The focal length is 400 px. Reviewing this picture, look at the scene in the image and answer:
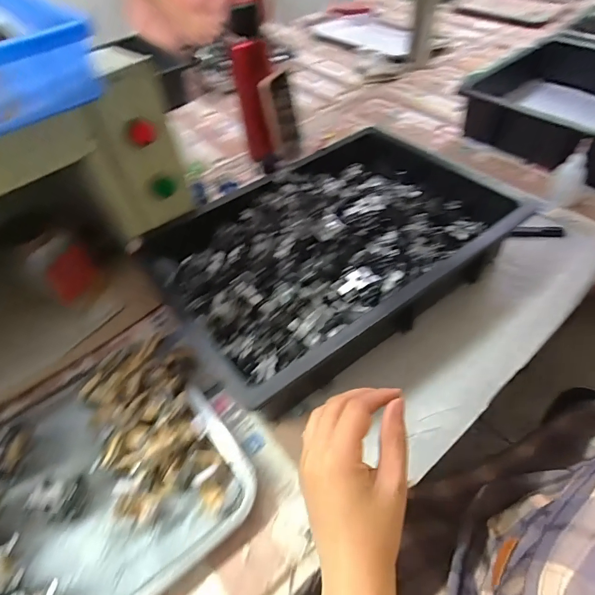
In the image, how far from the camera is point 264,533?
0.366 meters

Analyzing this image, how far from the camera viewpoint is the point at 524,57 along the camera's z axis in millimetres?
760

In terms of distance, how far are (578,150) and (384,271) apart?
34.7 cm

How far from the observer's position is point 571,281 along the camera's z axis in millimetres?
532

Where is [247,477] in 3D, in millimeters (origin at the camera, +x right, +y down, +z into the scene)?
(-48, 174, 385)

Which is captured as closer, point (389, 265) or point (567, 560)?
point (567, 560)

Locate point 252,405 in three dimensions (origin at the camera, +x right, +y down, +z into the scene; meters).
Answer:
(-0.041, 0.099, 0.364)

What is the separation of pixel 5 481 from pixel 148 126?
0.411m

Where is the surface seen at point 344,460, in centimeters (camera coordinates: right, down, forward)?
(2.8, 9.9, 24.2)

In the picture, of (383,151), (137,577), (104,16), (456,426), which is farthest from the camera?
(104,16)

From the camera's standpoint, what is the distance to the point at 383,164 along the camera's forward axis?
63.9 centimetres

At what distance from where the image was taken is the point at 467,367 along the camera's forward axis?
1.507ft

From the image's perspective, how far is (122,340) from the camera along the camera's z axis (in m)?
0.539

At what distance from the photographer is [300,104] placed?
915 mm

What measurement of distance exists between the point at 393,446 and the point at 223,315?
27.3cm

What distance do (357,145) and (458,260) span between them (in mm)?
279

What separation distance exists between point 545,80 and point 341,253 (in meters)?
0.656

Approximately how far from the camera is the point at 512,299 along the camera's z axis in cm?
52.5

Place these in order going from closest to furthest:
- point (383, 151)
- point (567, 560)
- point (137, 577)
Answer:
point (567, 560)
point (137, 577)
point (383, 151)

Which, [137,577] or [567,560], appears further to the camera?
[137,577]

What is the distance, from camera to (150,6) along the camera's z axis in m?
1.055

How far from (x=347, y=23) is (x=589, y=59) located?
0.637 metres
